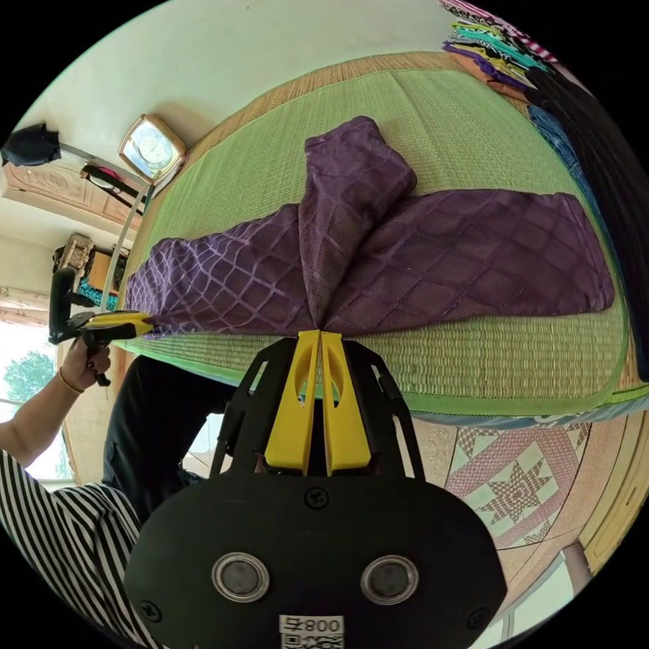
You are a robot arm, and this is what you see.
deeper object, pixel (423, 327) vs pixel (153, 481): Pixel (153, 481).
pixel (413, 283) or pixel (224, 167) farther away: Pixel (224, 167).
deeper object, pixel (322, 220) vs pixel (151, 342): Pixel (151, 342).
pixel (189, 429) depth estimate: 34.2 cm.
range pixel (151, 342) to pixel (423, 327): 47.4 cm.
